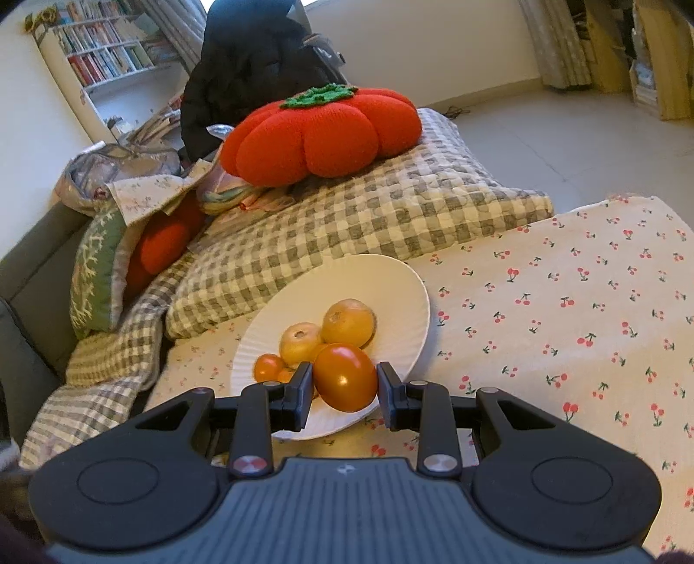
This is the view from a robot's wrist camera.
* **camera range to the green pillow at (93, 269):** 51 centimeters.
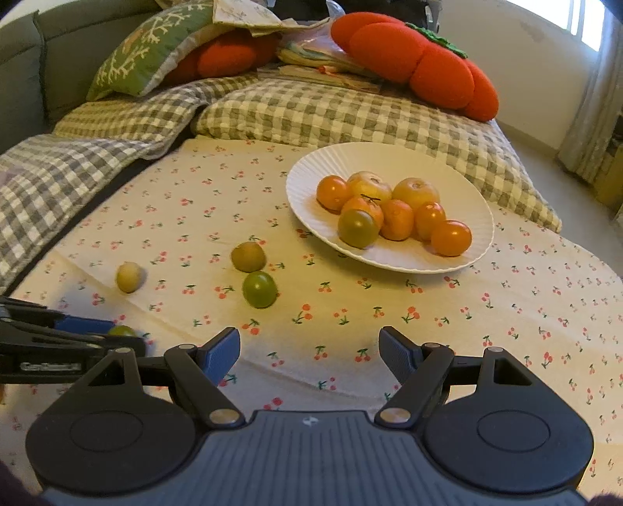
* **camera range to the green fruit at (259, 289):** 22 centimeters.
